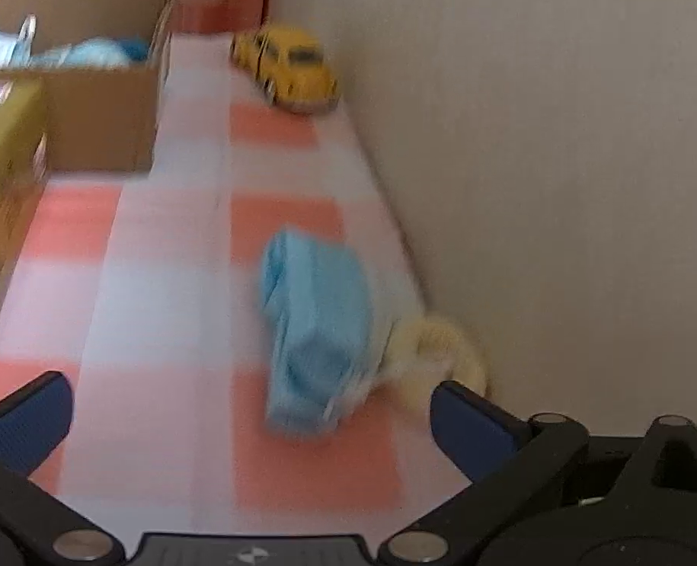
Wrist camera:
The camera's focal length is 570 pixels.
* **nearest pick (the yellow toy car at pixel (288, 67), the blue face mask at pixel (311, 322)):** the blue face mask
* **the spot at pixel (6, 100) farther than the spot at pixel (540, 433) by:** 0.11 m
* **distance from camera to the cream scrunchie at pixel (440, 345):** 0.21 m
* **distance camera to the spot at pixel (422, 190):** 0.27 m
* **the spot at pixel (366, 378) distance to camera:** 0.18 m
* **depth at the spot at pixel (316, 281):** 0.19 m
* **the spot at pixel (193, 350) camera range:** 0.20 m
